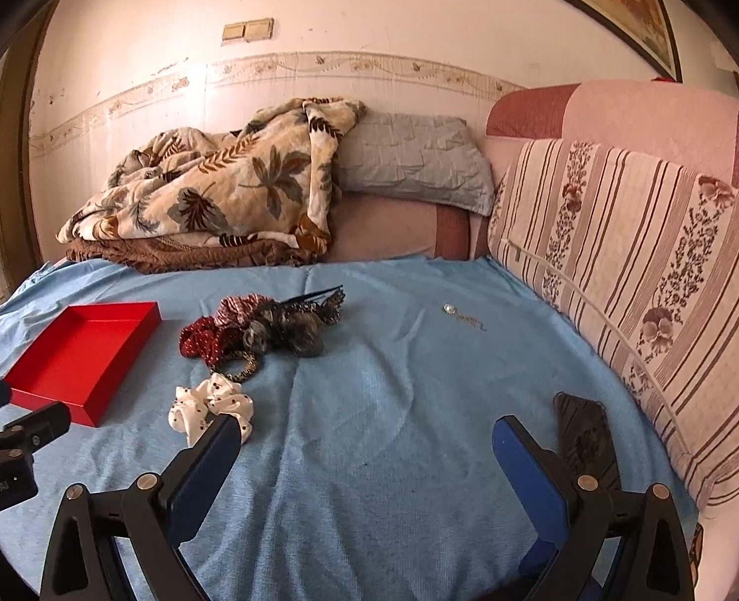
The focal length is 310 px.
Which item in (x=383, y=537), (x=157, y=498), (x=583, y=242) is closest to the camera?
(x=157, y=498)

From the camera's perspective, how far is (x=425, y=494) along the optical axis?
0.210m

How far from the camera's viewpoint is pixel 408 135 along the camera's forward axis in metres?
0.682

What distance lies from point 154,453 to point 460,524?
0.285 meters

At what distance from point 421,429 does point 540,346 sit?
26.0cm

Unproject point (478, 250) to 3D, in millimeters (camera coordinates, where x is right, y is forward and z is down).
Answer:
(280, 748, -132)

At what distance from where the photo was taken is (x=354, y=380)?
0.338 meters

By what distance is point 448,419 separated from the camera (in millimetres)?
287

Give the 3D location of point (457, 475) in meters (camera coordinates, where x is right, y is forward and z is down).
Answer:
(0.078, 0.226, 0.151)

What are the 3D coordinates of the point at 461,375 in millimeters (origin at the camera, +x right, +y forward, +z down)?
(112, 350, 90)

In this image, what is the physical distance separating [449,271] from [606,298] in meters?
0.352

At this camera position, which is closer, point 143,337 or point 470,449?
point 470,449

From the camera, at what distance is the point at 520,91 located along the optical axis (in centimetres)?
69.8

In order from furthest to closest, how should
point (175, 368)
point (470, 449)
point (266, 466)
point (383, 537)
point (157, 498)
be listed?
1. point (175, 368)
2. point (470, 449)
3. point (266, 466)
4. point (383, 537)
5. point (157, 498)

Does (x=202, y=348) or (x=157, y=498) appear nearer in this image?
(x=157, y=498)

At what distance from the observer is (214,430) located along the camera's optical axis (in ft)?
0.282

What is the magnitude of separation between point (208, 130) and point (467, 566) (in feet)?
3.696

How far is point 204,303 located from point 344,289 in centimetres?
25.1

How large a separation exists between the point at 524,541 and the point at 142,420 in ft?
1.274

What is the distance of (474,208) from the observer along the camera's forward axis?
67.8cm

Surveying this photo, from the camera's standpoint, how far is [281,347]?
1.268ft

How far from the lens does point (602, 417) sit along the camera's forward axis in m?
0.267

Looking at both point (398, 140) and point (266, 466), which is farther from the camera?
point (398, 140)
